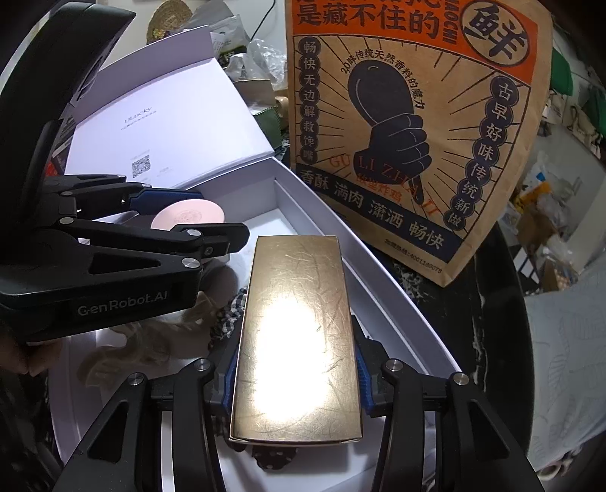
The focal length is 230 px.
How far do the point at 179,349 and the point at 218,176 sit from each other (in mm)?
132

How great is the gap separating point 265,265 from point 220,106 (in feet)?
0.590

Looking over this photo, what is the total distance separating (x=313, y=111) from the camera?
136mm

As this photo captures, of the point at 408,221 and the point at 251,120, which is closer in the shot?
the point at 408,221

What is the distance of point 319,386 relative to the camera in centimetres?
7.4

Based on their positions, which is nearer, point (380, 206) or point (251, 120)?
point (380, 206)

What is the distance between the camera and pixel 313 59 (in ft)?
0.348

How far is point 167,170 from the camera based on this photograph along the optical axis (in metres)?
0.161

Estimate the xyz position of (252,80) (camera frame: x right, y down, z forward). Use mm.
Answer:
(-53, -206, 209)

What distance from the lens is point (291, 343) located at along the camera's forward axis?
86 millimetres

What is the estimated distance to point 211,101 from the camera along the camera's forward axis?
185 millimetres

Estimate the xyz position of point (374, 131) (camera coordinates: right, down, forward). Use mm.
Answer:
(45, -75, 119)

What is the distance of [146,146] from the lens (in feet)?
0.540

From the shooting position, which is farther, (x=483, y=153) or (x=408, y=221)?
(x=408, y=221)

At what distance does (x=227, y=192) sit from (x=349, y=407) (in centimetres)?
17.2

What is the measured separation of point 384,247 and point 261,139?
0.134m

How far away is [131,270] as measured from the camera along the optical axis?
0.059 meters
